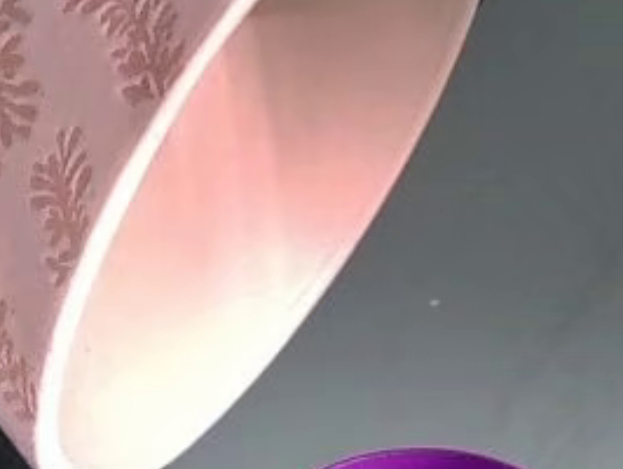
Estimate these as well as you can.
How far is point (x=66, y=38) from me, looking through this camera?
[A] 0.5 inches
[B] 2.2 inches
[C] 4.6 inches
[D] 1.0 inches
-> C
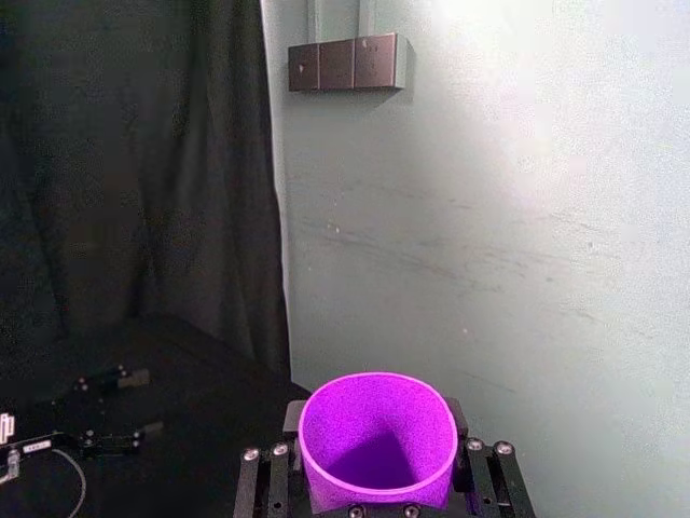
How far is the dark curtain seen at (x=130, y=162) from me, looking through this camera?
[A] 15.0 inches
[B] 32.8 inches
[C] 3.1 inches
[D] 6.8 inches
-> B
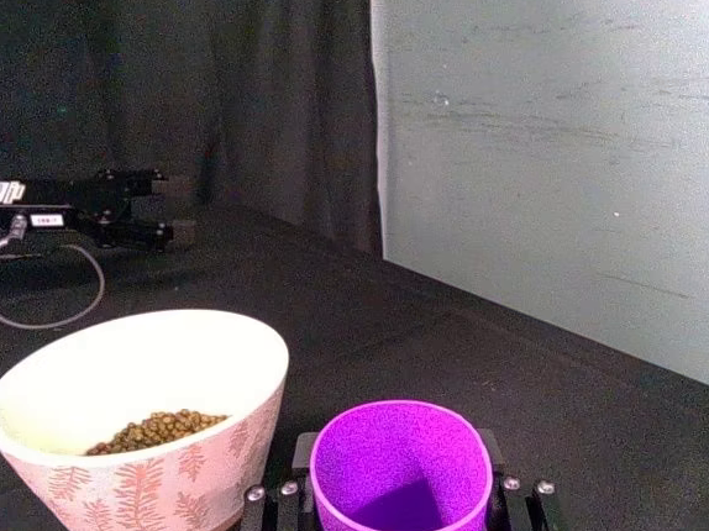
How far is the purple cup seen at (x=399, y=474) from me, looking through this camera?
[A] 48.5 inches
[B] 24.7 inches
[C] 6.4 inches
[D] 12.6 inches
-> C
